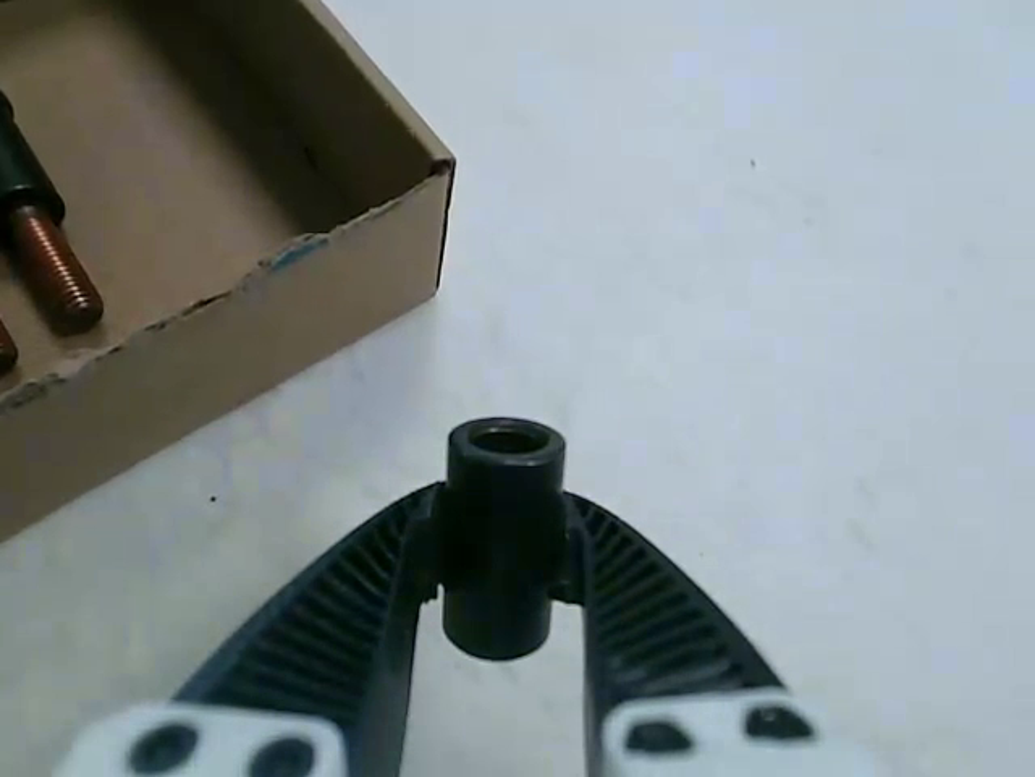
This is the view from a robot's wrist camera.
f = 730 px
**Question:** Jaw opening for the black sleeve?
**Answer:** roughly 2.1 centimetres

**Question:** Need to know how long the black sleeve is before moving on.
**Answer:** I'd say 4.2 centimetres.

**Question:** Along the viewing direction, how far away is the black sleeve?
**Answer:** Roughly 11.7 centimetres from the viewpoint.

